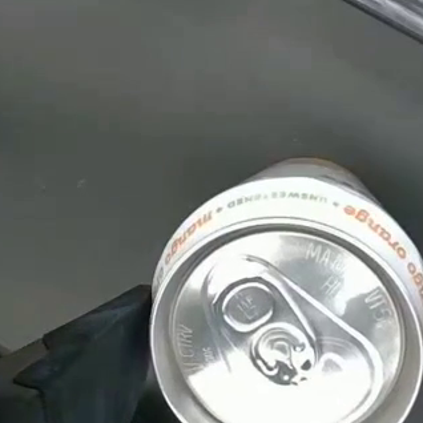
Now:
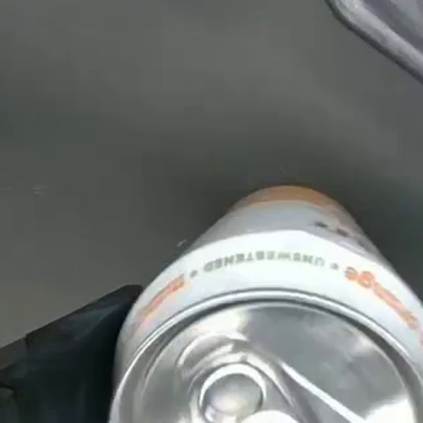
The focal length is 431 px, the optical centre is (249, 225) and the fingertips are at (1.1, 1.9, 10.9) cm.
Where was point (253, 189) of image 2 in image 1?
[271, 162]
